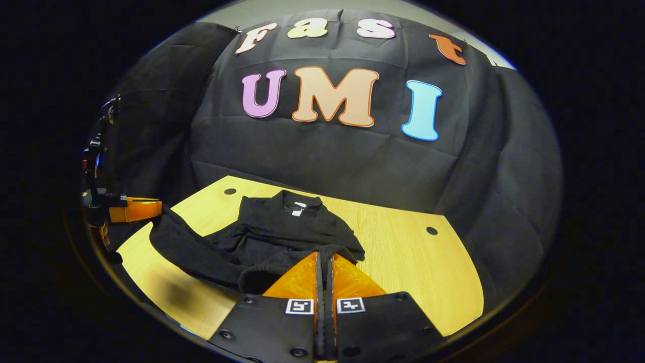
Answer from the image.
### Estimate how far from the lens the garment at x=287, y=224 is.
~17.1 in

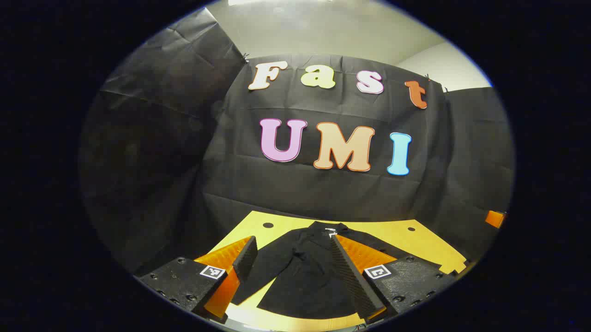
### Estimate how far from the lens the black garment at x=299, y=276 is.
~12.7 in

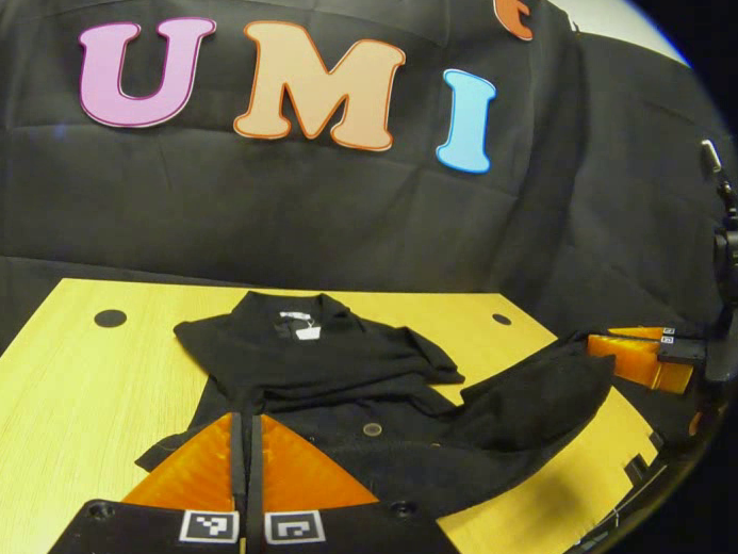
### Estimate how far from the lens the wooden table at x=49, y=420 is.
~7.6 in

